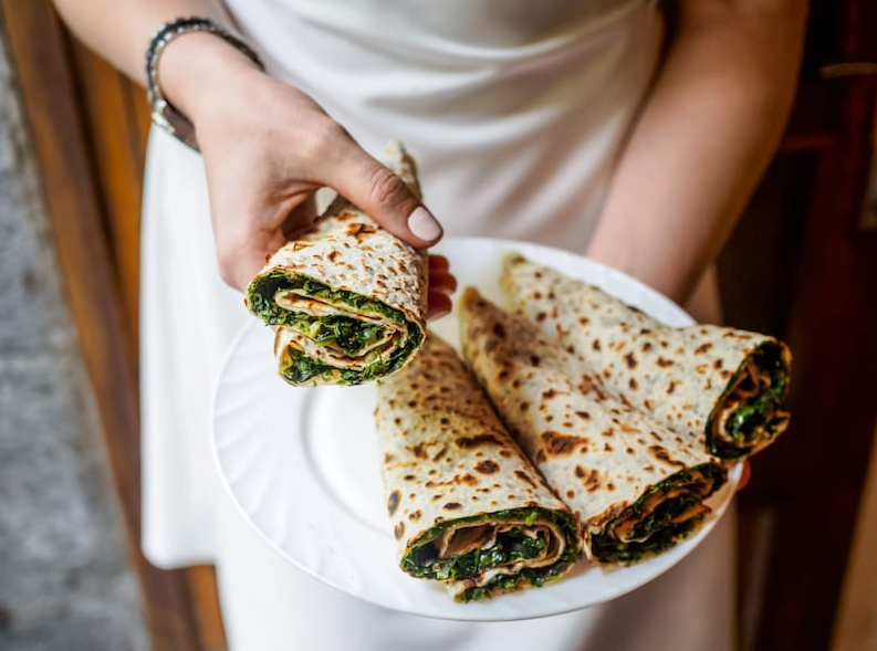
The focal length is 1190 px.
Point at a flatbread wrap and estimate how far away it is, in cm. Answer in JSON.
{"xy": [663, 360], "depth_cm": 60.3}
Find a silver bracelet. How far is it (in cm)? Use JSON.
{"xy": [153, 87], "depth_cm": 59.1}
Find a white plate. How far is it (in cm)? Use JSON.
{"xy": [342, 476], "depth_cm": 55.8}
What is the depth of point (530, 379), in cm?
61.1
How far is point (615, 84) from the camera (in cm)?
67.7
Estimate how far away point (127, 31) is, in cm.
60.3
